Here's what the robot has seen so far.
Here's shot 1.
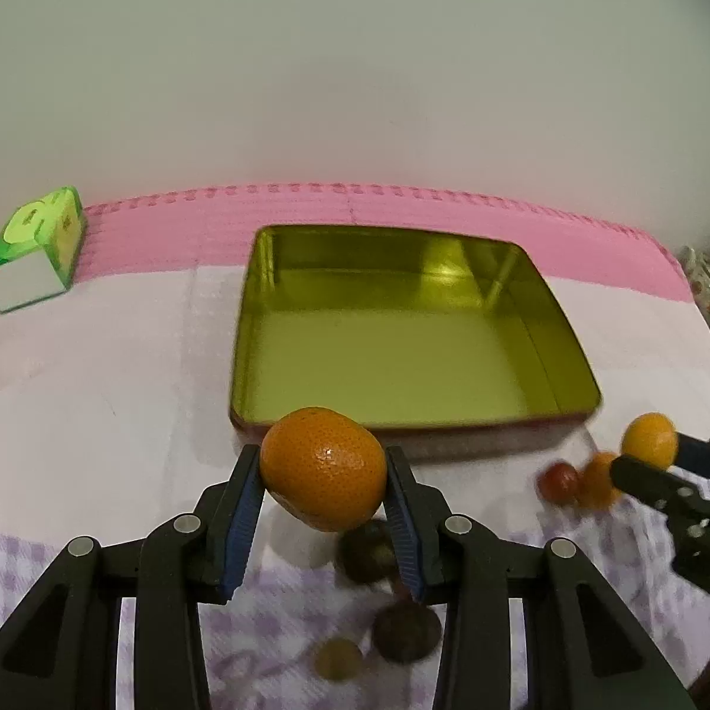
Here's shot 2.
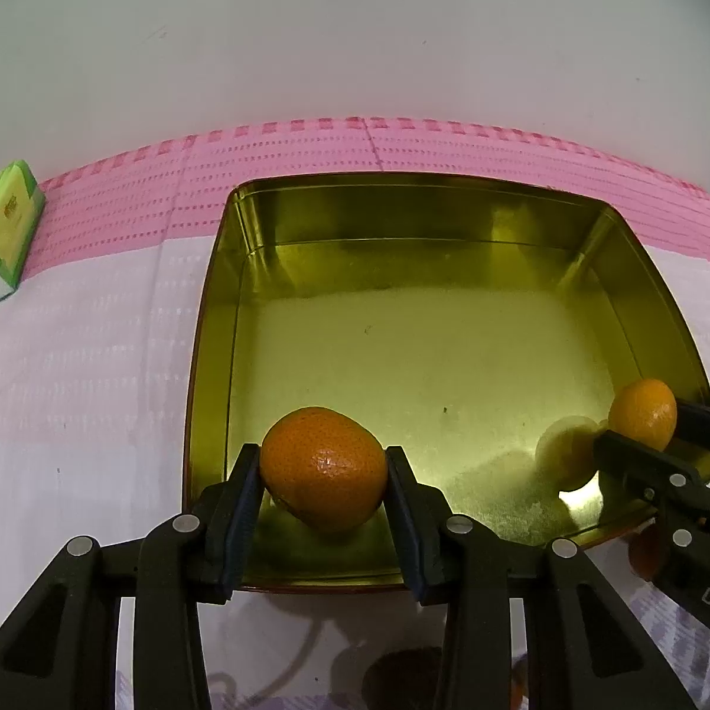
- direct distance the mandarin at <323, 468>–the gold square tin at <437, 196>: 5.7 inches
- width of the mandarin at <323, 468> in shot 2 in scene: 1.6 inches
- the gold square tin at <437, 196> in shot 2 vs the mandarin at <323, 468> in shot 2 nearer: the mandarin
